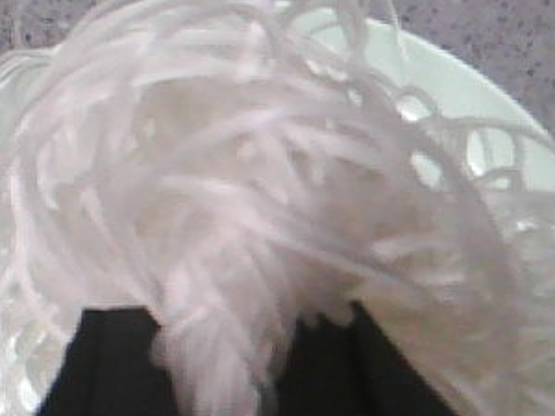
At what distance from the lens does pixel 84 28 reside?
15.7cm

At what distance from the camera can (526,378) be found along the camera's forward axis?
7.80 inches

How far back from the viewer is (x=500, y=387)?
0.459ft

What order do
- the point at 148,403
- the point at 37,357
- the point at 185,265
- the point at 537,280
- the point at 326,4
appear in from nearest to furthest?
the point at 148,403 < the point at 185,265 < the point at 37,357 < the point at 537,280 < the point at 326,4

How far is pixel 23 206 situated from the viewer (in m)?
0.134

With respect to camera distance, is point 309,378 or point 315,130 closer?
point 309,378

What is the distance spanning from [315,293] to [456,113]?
0.143 meters

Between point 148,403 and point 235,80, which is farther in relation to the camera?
point 235,80

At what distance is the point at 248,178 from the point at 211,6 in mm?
37

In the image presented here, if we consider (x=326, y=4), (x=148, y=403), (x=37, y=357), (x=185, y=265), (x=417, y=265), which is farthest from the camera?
(x=326, y=4)

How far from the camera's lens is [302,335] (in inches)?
4.10

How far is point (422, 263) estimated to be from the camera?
0.439 ft

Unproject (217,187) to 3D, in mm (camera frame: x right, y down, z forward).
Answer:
(-8, -3, 119)

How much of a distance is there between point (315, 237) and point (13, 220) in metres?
0.056

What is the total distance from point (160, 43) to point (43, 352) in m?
0.056

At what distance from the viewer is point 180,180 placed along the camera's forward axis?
0.121 meters

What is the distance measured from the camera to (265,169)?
4.84 inches

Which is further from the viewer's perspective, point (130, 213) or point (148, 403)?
point (130, 213)

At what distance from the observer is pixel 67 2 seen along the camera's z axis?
266mm

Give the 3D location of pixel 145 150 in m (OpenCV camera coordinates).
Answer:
(-0.019, -0.008, 0.128)

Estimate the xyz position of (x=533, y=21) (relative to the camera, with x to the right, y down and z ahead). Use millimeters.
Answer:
(74, -54, 268)

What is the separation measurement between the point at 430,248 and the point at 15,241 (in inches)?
2.49
